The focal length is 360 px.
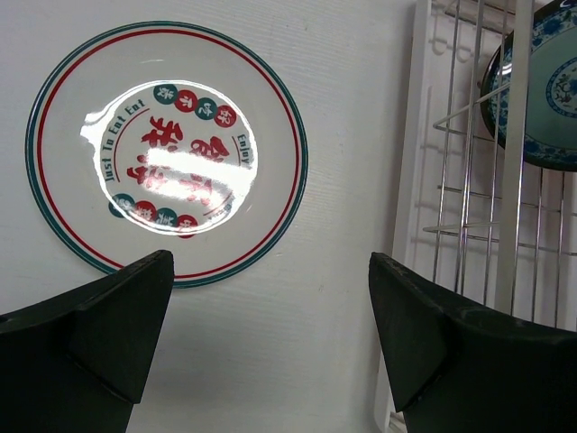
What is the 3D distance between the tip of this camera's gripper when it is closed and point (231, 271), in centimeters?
12.8

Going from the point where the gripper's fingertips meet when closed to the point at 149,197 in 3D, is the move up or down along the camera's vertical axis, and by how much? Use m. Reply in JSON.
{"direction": "up", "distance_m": 0.034}

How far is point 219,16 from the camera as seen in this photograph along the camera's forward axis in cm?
30.6

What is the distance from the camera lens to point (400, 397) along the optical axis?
108mm

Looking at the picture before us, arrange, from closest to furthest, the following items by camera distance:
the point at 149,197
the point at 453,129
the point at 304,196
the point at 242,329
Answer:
1. the point at 149,197
2. the point at 242,329
3. the point at 304,196
4. the point at 453,129

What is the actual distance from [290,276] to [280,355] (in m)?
0.067

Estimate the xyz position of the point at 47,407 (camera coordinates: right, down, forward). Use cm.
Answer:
(-4.9, 3.9, 7.3)

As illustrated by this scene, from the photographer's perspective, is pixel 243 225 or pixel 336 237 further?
pixel 336 237

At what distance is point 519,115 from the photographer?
19.8cm

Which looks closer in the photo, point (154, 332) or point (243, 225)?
point (154, 332)

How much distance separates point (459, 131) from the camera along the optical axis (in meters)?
0.341

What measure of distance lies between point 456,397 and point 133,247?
0.238 meters

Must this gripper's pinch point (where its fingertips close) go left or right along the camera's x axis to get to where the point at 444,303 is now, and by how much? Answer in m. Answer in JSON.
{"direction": "right", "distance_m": 0.046}

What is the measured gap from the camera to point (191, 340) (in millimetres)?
283

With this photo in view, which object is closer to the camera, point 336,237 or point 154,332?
point 154,332

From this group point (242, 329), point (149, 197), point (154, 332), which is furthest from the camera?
point (242, 329)

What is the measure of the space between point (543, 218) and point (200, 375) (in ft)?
1.237

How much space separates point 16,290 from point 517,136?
1.138ft

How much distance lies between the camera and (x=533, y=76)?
28.7cm

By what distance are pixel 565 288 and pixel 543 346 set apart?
0.424 meters

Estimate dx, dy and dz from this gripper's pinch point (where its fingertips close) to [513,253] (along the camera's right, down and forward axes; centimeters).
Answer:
(13.1, 0.2, 4.0)

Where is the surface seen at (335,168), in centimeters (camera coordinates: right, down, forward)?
(4.9, -4.7, 32.1)

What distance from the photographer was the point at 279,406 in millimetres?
296

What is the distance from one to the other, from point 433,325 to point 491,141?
1.104ft

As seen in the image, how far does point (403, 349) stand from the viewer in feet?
0.343

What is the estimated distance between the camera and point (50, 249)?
264 millimetres

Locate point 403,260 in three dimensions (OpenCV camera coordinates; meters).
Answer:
(0.107, 0.035, 0.310)
